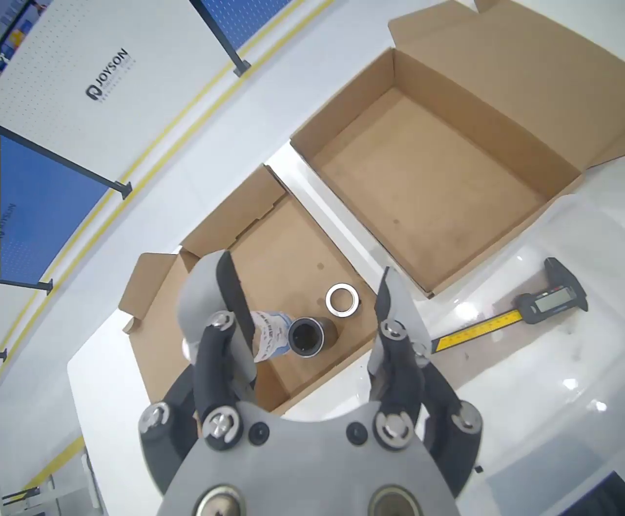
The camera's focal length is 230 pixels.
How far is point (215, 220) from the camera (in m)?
0.40
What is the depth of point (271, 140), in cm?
154.7
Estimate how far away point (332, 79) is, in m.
1.46
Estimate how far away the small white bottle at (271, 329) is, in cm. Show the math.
Real size ≈ 5.7 cm
Endpoints: (271, 312), (273, 356)
Size in pixels = √((273 − 271)² + (356 − 312)²) = 44 px
Distance from the camera = focal length × real size ÷ size in pixels = 230 × 5.7 ÷ 44 = 29.8 cm
